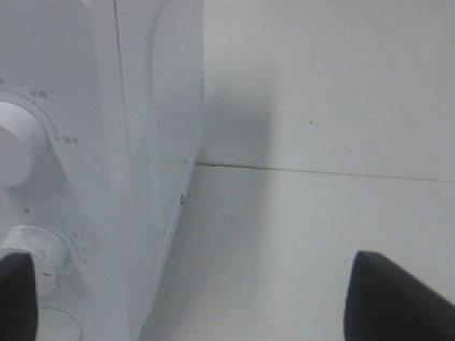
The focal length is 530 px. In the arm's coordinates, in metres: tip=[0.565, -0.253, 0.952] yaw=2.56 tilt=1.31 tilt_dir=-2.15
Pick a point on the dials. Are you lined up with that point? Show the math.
Dials: at (3, 142)
Going straight down, the gripper lands: below the image
Error right in the image ≈ -0.079 m
Error up in the image ≈ 0.116 m
Image right, in the arm's axes = (cos(yaw), sin(yaw)) = (cos(2.56), sin(2.56)) = (-0.836, 0.549)
Image up, in the arm's axes = (-sin(yaw), cos(yaw)) = (-0.549, -0.836)
Move = error right × image right + error up × image up = -0.079 × (-0.836, 0.549) + 0.116 × (-0.549, -0.836) = (0.002, -0.140) m
Target = tip + move = (0.565, -0.253) + (0.002, -0.140) = (0.567, -0.393) m
Distance to move = √(0.002² + (-0.140)²) = 0.140 m
Lined up (within 0.02 m)? 0.140 ≥ 0.02, so no
